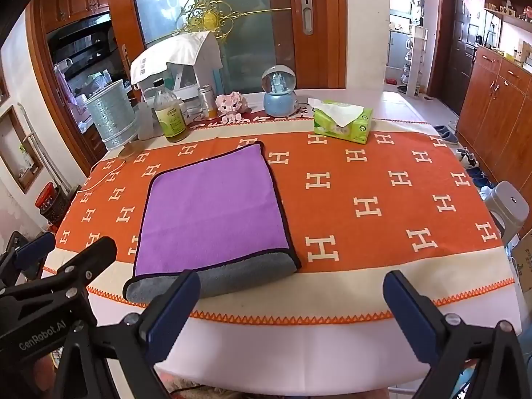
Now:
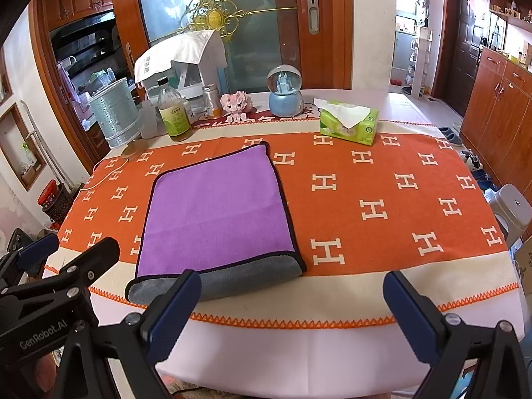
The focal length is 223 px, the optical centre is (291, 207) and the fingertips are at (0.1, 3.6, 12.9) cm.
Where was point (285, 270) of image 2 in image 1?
[281, 267]
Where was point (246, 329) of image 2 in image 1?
[243, 326]
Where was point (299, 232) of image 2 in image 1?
[294, 229]
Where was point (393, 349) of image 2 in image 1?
[390, 345]
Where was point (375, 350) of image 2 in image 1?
[373, 347]
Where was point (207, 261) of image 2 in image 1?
[204, 259]
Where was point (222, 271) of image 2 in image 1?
[218, 269]
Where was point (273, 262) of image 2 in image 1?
[268, 259]
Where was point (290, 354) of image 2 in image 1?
[287, 351]
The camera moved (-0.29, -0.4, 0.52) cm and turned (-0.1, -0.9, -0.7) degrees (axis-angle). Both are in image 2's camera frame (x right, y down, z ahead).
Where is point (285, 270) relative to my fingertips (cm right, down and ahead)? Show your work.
In image 1: (281, 267)
Lens distortion: small
Without the rotation = (281, 267) rotated by (0.1, 0.9, 0.7) degrees = (284, 266)
Disparity in y = 266 − 270 = -4 px, too small to triangulate
Depth ≈ 29.9 cm
Right of the camera ≈ -0.8 cm
Down from the camera ≈ 8.8 cm
Offset = (right, down, depth) − fingertips = (-0.8, 8.8, 29.9) − (0.1, 3.6, 12.9) = (-0.9, 5.2, 17.0) cm
Between the fingers? no
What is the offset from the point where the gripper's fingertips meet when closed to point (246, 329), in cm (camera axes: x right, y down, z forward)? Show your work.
In image 1: (243, 326)
Lens distortion: too large to triangulate
Depth ≈ 26.5 cm
Right of the camera ≈ -6.2 cm
Down from the camera ≈ 16.7 cm
Offset = (right, down, depth) − fingertips = (-6.2, 16.7, 26.5) − (0.1, 3.6, 12.9) = (-6.3, 13.1, 13.6) cm
Between the fingers? no
